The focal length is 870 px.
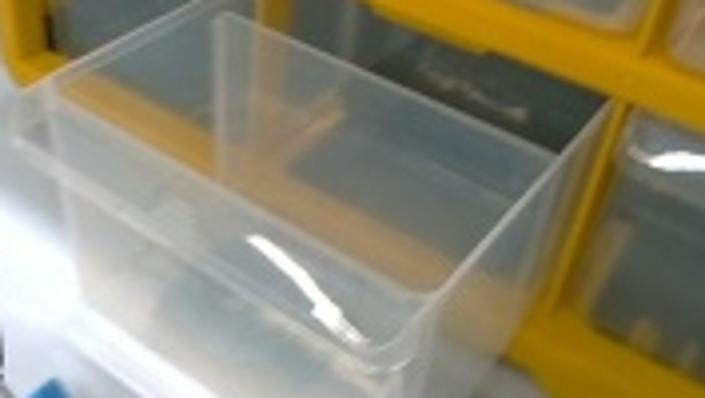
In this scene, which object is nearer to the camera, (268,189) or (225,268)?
(225,268)

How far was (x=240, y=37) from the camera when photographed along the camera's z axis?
0.849 feet

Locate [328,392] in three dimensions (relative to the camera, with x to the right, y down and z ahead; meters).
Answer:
(-0.006, 0.046, 0.209)

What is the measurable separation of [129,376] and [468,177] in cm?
12.4

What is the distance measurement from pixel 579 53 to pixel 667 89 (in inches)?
0.93

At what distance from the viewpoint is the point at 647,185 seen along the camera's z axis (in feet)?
0.79

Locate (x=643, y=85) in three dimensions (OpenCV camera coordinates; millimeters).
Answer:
(73, -29, 220)

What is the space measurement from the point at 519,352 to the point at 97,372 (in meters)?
0.13

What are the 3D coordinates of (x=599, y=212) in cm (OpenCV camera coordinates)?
(7.1, 0.4, 25.3)

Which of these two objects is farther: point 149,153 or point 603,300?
point 603,300

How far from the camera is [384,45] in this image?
26.9cm

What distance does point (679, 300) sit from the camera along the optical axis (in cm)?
25.4

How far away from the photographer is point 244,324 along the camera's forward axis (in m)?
0.21

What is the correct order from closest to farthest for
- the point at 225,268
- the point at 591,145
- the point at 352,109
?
the point at 225,268 < the point at 591,145 < the point at 352,109

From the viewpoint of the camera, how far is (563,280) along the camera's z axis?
0.27 meters

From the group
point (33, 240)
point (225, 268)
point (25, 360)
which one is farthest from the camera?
point (33, 240)

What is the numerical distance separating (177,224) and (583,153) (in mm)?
105

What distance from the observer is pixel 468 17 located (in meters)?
0.24

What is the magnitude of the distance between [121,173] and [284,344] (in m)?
0.06

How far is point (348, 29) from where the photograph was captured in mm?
272

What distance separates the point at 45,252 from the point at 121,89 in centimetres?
10.0

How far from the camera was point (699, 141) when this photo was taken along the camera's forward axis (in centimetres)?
21.9

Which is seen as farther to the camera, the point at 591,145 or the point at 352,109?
the point at 352,109
